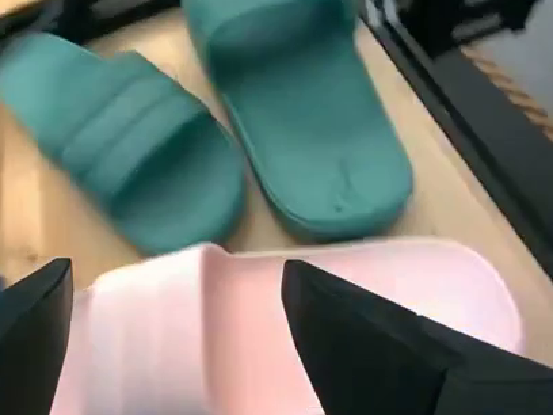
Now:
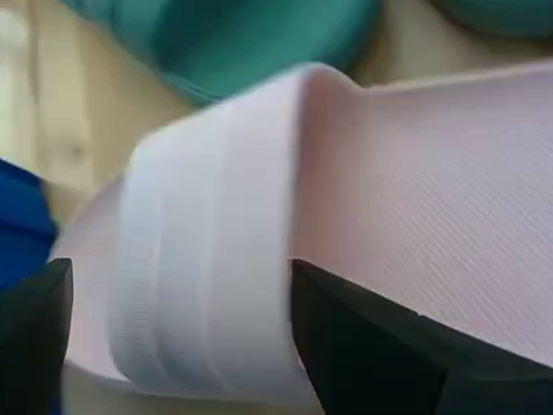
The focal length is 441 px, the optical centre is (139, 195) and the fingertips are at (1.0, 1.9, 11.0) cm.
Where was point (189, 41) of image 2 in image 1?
[129, 198]
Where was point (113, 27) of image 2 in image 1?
[78, 180]
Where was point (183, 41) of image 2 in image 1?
[126, 199]
